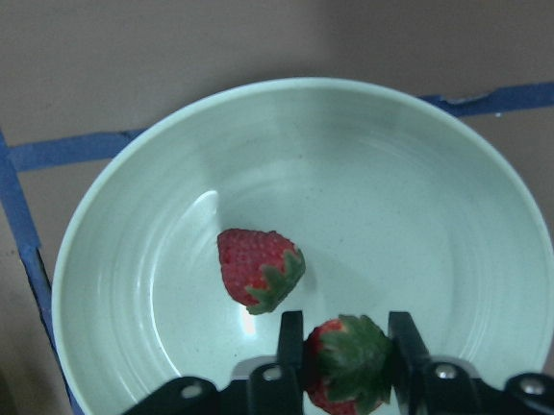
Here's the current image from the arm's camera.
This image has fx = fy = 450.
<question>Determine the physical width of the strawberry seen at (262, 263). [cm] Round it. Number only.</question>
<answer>3</answer>
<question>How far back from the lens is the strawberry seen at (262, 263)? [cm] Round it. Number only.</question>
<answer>16</answer>
